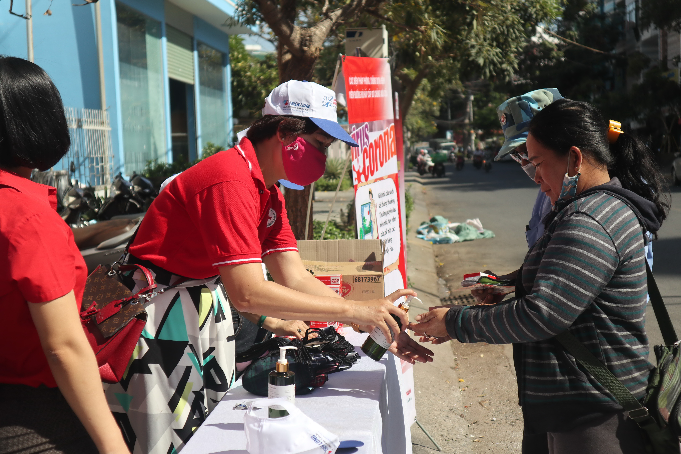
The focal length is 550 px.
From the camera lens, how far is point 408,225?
1223cm

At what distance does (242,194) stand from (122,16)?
9412 mm

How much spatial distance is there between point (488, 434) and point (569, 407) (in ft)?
7.45

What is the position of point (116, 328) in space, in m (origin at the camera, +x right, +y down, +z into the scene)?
(-0.64, 0.29, 1.58)

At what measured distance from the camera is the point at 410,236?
443 inches

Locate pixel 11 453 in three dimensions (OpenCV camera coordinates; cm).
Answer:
(-81, 56, 136)

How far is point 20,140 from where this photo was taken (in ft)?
4.34

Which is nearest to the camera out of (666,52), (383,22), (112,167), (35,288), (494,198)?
(35,288)

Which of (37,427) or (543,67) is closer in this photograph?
(37,427)

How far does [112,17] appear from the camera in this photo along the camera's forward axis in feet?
29.7

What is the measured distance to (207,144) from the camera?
46.6ft

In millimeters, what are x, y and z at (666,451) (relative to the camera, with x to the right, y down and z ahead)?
(950, 655, 1616)

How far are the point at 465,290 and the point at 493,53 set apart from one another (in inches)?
297

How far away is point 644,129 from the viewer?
25.8 meters

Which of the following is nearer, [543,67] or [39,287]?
[39,287]

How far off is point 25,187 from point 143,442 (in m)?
1.10

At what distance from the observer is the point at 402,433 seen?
254 centimetres

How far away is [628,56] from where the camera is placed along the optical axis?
2769cm

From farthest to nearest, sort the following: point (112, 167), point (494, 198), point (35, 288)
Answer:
point (494, 198), point (112, 167), point (35, 288)

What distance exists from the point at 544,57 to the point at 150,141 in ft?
70.0

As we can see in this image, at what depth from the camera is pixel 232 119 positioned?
16906mm

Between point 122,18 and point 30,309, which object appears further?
point 122,18

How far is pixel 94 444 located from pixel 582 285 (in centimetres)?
141
